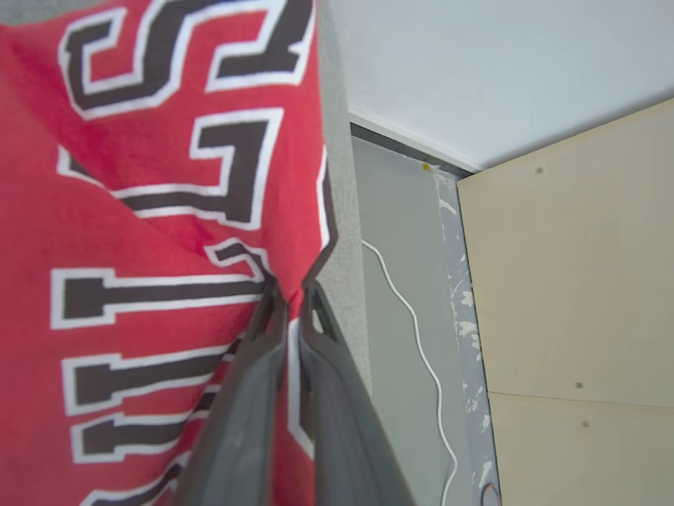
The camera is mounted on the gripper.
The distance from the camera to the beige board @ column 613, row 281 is 74 centimetres.
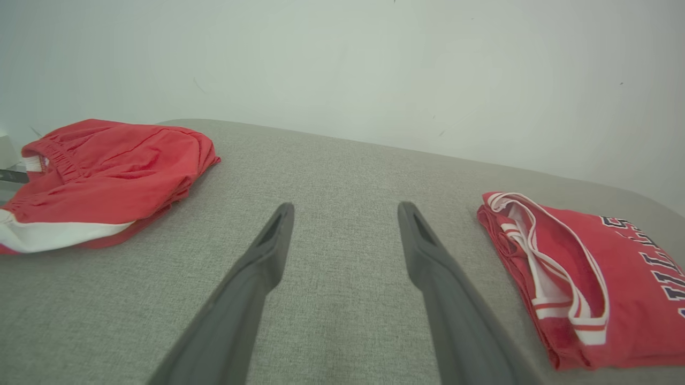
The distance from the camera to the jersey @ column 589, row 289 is 20 centimetres.
